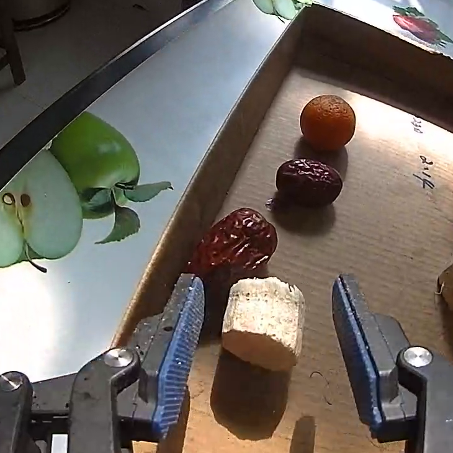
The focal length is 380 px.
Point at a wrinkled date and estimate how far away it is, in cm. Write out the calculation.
Position in the image: (313, 183)
Endpoints: (276, 174), (340, 190)
Apparent span = √((340 - 276)² + (190 - 174)²) = 66 px
Actual span ≈ 3.2 cm
Depth = focal length × actual span / apparent span = 380 × 3.2 / 66 = 18.4 cm
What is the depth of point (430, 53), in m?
0.250
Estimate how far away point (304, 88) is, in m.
0.244
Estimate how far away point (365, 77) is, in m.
0.266
